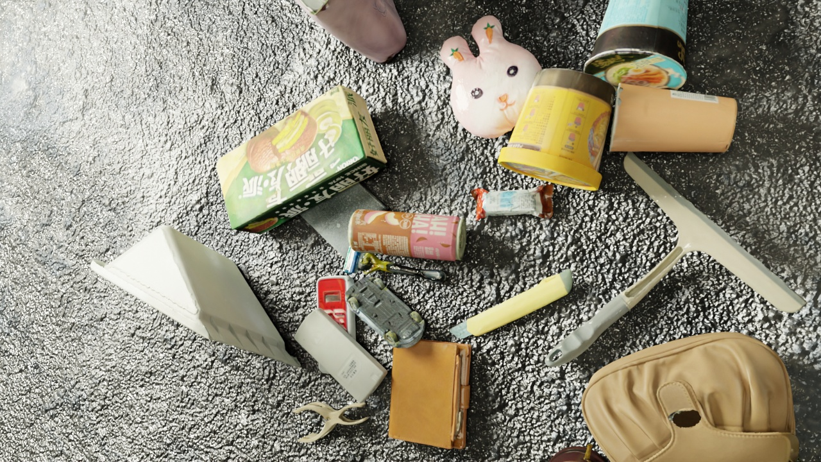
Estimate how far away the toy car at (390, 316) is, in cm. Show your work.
Edges: (353, 283), (418, 341)
Physical size parallel to the image plane ~ 11.5 cm
Size in pixels = sqrt((418 - 353)**2 + (341 - 283)**2) = 87 px
Focal length ~ 590 px
Distance from the camera = focal length * physical size / size in pixels = 590 * 11.5 / 87 = 78.0 cm
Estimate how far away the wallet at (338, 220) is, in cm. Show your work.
Edges: (368, 190), (322, 237)
Physical size parallel to the image plane ~ 9.3 cm
Size in pixels = sqrt((368 - 322)**2 + (237 - 190)**2) = 66 px
Distance from the camera = focal length * physical size / size in pixels = 590 * 9.3 / 66 = 83.1 cm
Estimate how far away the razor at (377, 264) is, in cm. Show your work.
Edges: (347, 257), (444, 280)
Physical size parallel to the image plane ~ 13.5 cm
Size in pixels = sqrt((444 - 347)**2 + (280 - 257)**2) = 100 px
Distance from the camera = focal length * physical size / size in pixels = 590 * 13.5 / 100 = 79.7 cm
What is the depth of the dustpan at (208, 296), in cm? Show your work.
Edges: (114, 259), (299, 366)
Physical size parallel to the image plane ~ 29.2 cm
Size in pixels = sqrt((299 - 114)**2 + (366 - 259)**2) = 214 px
Distance from the camera = focal length * physical size / size in pixels = 590 * 29.2 / 214 = 80.5 cm
